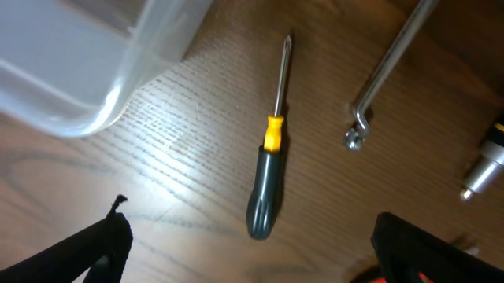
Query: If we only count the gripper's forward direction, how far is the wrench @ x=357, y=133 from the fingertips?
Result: It's 3.6 in.
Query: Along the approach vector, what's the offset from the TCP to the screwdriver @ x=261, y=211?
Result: Around 3.1 in forward.
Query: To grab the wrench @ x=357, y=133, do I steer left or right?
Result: Right for the wrench @ x=357, y=133.
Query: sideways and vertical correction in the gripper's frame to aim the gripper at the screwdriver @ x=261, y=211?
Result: Shift 0.3 in right and 2.2 in down.
